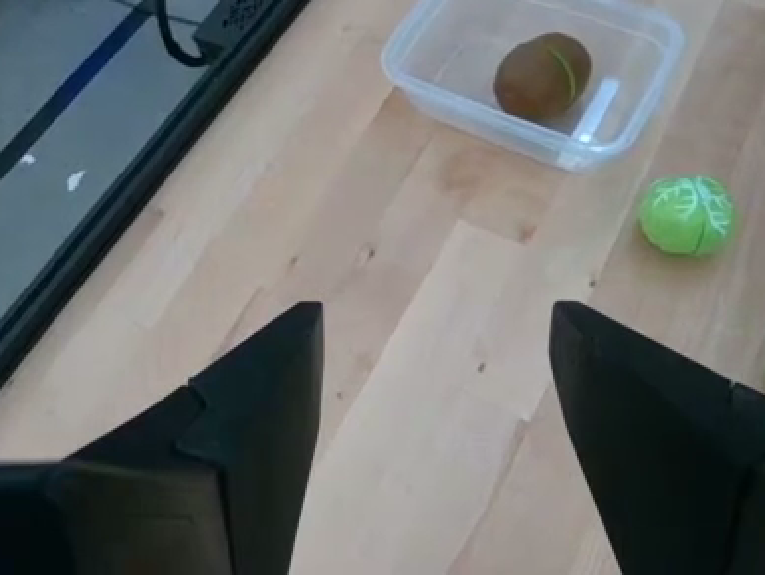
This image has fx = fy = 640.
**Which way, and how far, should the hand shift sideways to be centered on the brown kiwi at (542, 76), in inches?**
right: 3.5

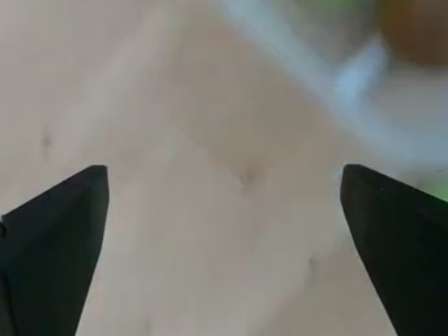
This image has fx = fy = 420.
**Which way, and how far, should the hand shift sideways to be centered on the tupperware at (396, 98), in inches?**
right: 3.4

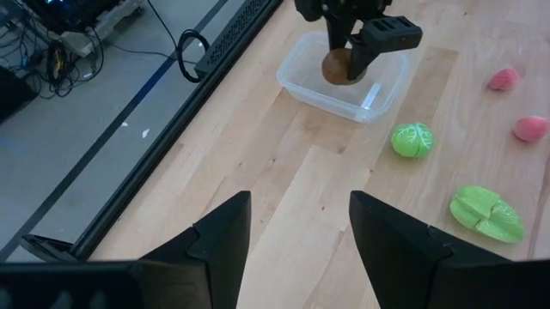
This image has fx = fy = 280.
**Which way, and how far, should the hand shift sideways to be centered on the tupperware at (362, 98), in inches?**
right: 4.8

